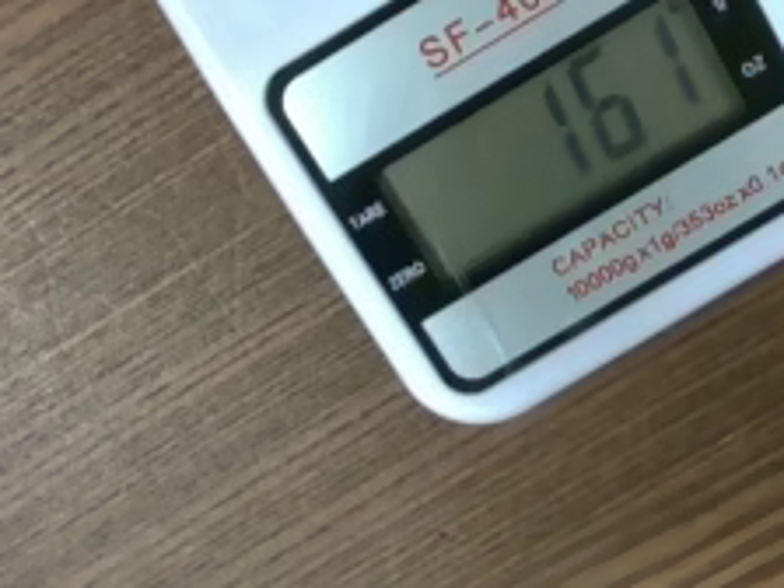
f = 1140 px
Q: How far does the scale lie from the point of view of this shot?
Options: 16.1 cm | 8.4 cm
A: 16.1 cm
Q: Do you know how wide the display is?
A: 2.0 cm
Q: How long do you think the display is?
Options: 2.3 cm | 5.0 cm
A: 5.0 cm
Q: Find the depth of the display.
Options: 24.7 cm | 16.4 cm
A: 16.4 cm
